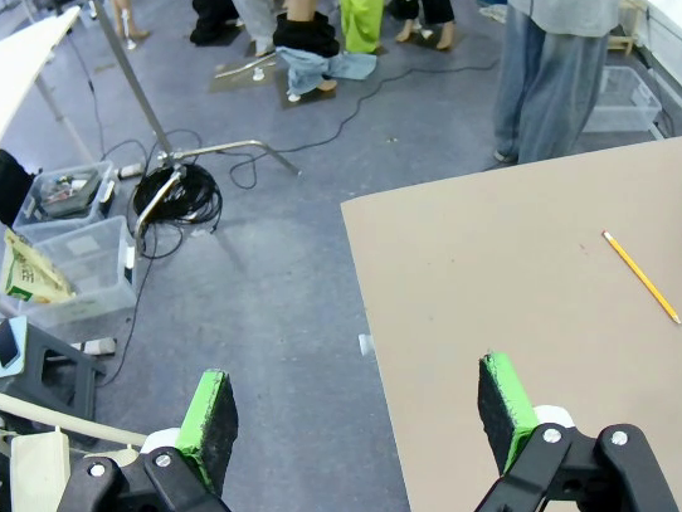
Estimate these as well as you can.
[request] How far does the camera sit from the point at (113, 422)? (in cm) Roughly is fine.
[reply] The depth is 142 cm.
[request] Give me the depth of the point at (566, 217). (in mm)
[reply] I'd say 611 mm.
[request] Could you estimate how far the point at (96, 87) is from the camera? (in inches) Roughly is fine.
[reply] It's 107 in away.
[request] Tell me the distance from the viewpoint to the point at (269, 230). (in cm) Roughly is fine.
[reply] Close to 180 cm.
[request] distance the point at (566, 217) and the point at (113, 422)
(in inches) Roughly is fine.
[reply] approx 61 in
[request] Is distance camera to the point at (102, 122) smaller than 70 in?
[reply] No.
